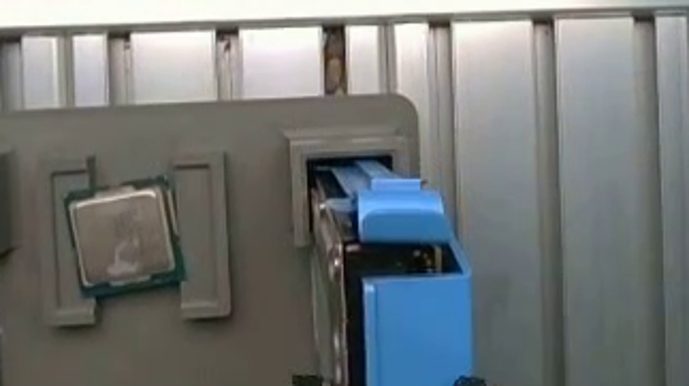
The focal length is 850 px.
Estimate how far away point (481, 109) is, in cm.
32.2
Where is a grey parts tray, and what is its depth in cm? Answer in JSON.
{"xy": [165, 380], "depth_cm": 30.7}
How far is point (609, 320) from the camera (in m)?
0.325
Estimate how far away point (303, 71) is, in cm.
31.8
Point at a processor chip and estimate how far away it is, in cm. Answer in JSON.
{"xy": [122, 227], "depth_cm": 29.4}
